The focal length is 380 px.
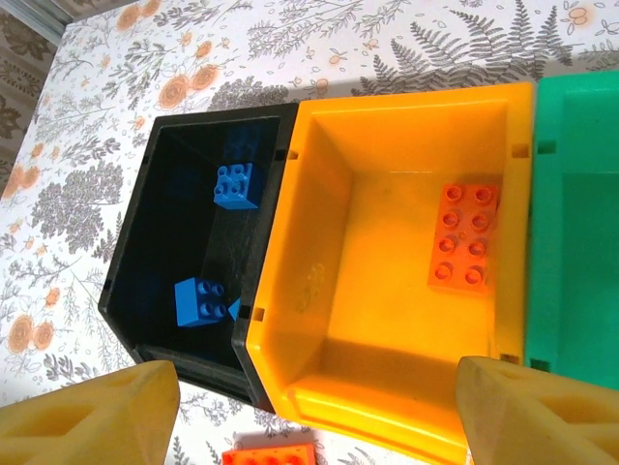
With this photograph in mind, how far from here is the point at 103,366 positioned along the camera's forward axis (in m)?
0.34

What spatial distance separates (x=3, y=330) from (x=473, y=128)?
506 mm

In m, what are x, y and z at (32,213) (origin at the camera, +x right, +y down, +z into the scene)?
(-0.342, -0.023, 0.456)

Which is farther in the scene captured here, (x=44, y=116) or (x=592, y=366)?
(x=44, y=116)

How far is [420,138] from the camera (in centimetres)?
21.3

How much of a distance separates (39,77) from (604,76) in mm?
736

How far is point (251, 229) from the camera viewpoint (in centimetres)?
30.4

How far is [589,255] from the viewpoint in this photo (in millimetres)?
202

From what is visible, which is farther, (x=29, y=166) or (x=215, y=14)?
(x=29, y=166)

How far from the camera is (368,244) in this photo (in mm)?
257

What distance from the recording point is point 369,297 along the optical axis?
0.810 ft

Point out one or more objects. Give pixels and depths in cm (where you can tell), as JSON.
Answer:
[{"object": "green bin", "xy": [580, 174], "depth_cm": 21.3}, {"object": "black bin", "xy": [145, 242], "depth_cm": 26.4}, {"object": "stray brick", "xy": [271, 455]}]

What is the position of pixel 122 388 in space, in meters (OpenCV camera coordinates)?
(-0.038, 0.031, 0.075)

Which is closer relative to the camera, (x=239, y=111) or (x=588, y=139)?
(x=588, y=139)

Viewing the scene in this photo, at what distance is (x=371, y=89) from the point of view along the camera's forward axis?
0.974ft

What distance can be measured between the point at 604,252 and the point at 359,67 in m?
0.22

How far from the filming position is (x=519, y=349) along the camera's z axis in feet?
0.46

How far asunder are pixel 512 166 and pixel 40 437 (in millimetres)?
175
